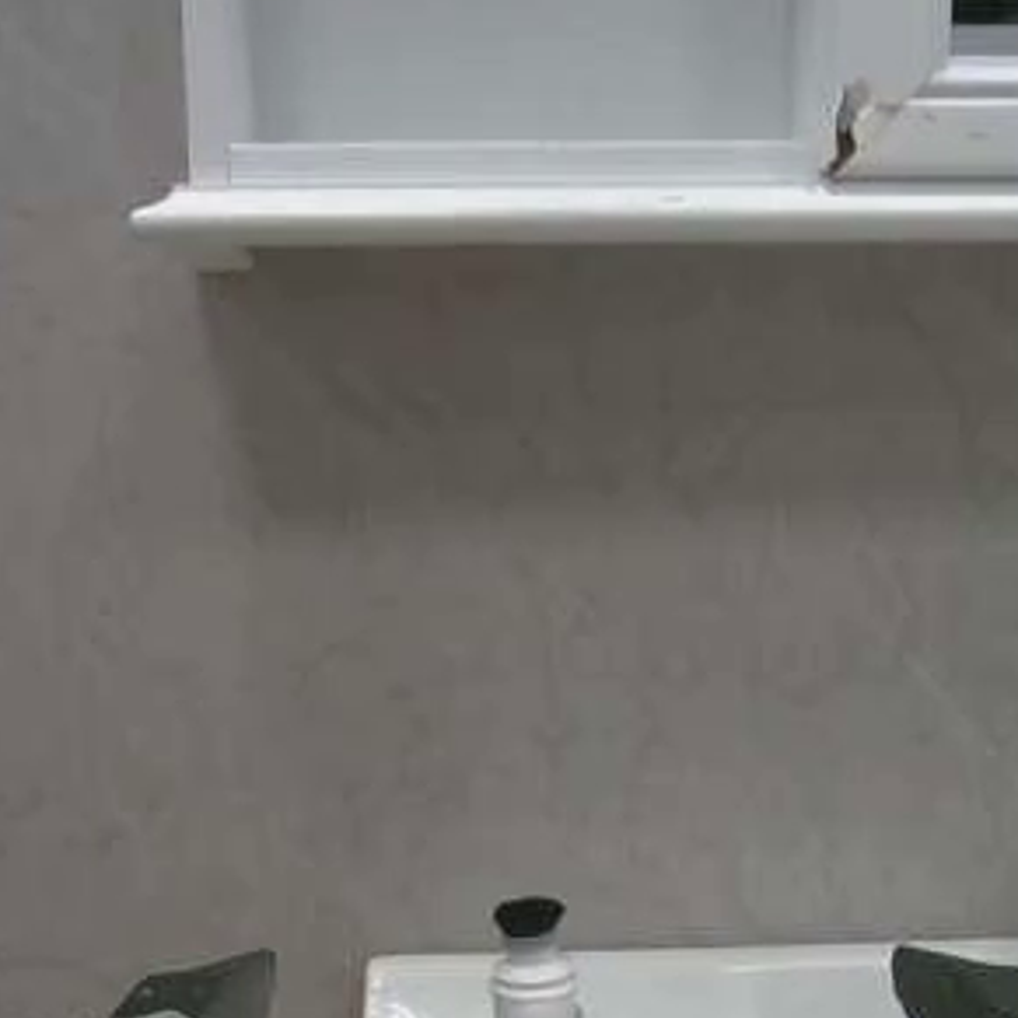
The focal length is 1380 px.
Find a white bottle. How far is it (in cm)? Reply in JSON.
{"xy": [533, 1016], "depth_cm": 59.1}
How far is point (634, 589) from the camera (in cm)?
72.9
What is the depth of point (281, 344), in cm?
70.1
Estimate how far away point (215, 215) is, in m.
0.57
